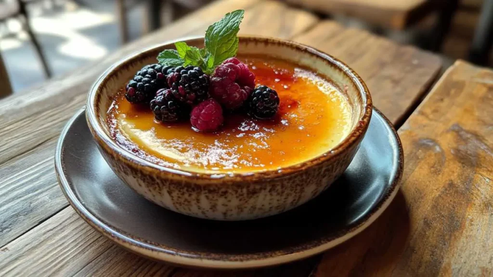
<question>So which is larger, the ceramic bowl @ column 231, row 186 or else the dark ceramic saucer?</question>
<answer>The dark ceramic saucer</answer>
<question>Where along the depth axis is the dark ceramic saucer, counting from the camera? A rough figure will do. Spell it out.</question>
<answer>Eleven inches</answer>
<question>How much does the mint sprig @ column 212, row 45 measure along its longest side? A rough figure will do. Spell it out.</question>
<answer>Two inches</answer>
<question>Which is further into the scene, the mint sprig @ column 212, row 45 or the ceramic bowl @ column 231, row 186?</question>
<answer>The mint sprig</answer>
